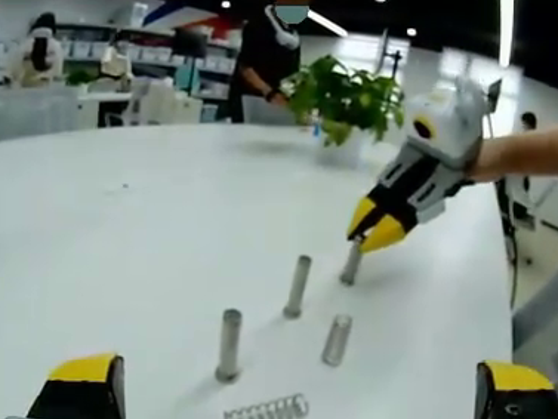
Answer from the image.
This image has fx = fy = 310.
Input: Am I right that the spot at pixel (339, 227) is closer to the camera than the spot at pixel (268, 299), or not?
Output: nope
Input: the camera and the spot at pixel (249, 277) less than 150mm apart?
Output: nope
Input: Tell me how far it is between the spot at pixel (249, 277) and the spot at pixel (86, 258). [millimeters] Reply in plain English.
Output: Looks like 179mm.
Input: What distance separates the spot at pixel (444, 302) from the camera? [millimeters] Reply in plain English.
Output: I'd say 316mm.
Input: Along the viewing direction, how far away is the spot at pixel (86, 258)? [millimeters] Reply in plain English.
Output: The spot at pixel (86, 258) sits about 288mm away.
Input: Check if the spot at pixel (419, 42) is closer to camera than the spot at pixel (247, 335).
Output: nope
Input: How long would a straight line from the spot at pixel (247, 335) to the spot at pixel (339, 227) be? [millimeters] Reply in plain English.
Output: Best guess: 283mm.
